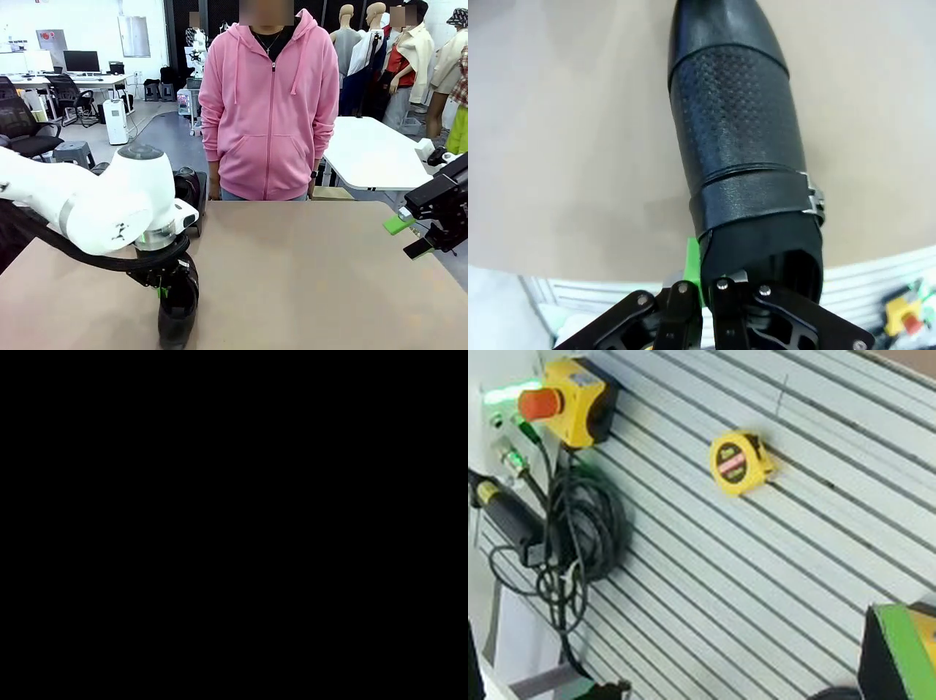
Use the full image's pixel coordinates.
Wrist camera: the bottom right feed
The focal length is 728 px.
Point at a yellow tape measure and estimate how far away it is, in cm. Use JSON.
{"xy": [736, 458], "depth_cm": 68.4}
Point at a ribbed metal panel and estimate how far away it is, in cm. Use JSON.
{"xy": [860, 507], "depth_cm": 60.9}
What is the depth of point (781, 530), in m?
0.682
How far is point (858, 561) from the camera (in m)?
0.618
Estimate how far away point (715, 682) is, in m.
0.782
